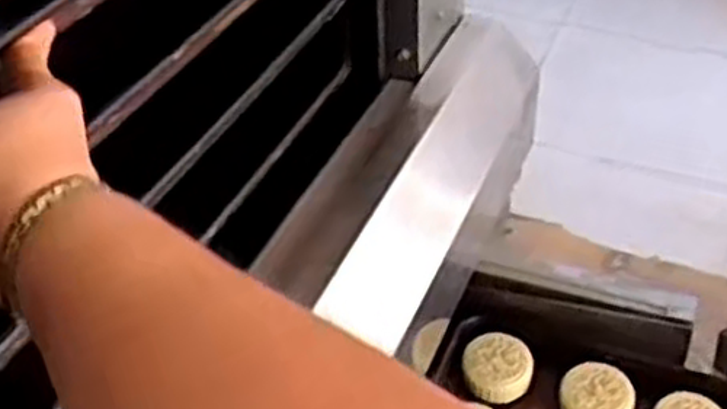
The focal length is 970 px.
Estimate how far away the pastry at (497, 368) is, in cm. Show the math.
Edge pixels: (497, 331), (497, 405)
Actual size ~ 7.4 cm
Size in pixels = 405 - 331 = 74 px
Distance from the camera = focal length * actual size / size in pixels = 970 * 7.4 / 74 = 97.0 cm
